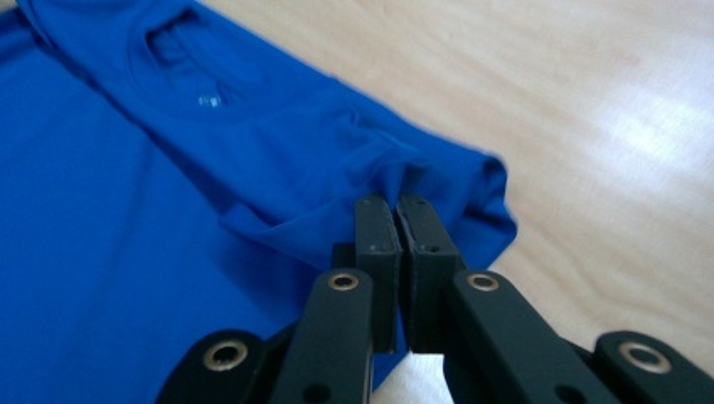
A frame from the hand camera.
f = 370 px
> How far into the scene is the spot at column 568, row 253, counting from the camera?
about 0.147 m
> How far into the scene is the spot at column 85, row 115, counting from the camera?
about 0.197 m
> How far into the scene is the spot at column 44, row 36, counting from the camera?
about 0.224 m
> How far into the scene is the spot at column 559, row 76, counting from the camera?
about 0.209 m
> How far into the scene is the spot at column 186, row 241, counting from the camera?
about 0.159 m
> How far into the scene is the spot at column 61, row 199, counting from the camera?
about 0.167 m
